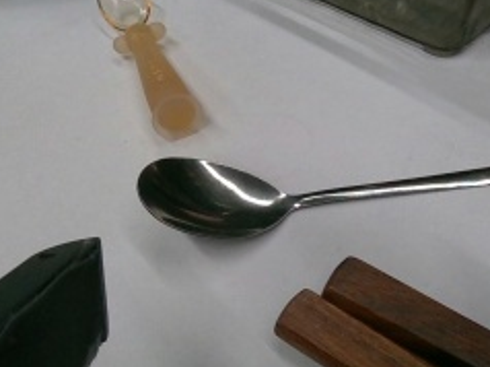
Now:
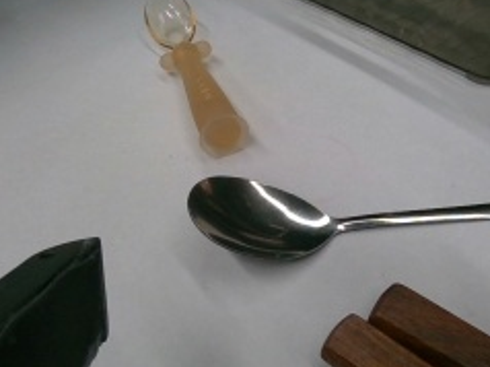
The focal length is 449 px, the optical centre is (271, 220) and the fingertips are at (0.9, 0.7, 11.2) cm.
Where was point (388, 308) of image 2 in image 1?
[340, 281]
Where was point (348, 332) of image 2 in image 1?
[301, 308]
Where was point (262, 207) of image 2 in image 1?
[214, 187]
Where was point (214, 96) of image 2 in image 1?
[167, 77]
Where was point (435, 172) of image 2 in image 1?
[391, 145]
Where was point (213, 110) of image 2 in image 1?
[164, 91]
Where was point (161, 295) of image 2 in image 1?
[115, 281]
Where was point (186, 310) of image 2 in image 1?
[140, 294]
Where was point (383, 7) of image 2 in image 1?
out of view
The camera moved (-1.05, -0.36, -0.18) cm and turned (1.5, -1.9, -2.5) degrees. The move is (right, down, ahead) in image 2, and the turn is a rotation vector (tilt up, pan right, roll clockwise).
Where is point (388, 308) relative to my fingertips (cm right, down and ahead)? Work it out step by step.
Match in image 1: (340, 281)
Lens distortion: small
With the camera's turn undone = (340, 281) rotated by (-1.5, 1.9, 2.5) degrees = (353, 297)
Shift in x = 353 − 388 = -35 px
Pixels from centre = 353 − 271 = 82 px
Depth = (focal length × move right − pixels from centre × move ahead) / shift = (449 × (-1.05) − 82 × (-0.18)) / (-35) = (-471.45 − (-14.76)) / (-35) = -456.69 / (-35) = 13.0 cm
Right of the camera = (x − centre x) × depth / focal length = (388 − 271) × 13.0 / 449 = 3.4 cm
Down from the camera = (y − centre y) × depth / focal length = (308 − 220) × 13.0 / 449 = 2.5 cm
From the fingertips = (right, down, depth) − fingertips = (3.4, 2.5, 13.0) − (0.9, 0.7, 11.2) = (2.5, 1.8, 1.8) cm
If I closed now, would that point be between the fingertips? no
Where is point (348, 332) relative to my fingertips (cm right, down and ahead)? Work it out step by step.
Match in image 1: (301, 308)
Lens distortion: small
With the camera's turn undone = (301, 308) rotated by (-1.5, 1.9, 2.5) degrees = (312, 322)
Shift in x = 312 − 348 = -36 px
Pixels from centre = 312 − 271 = 41 px
Depth = (focal length × move right − pixels from centre × move ahead) / shift = (449 × (-1.05) − 41 × (-0.18)) / (-36) = (-471.45 − (-7.38)) / (-36) = -464.07 / (-36) = 12.9 cm
Right of the camera = (x − centre x) × depth / focal length = (348 − 271) × 12.9 / 449 = 2.2 cm
Down from the camera = (y − centre y) × depth / focal length = (332 − 220) × 12.9 / 449 = 3.2 cm
From the fingertips = (right, down, depth) − fingertips = (2.2, 3.2, 12.9) − (0.9, 0.7, 11.2) = (1.3, 2.5, 1.7) cm
If I closed now, would that point be between the fingertips? no
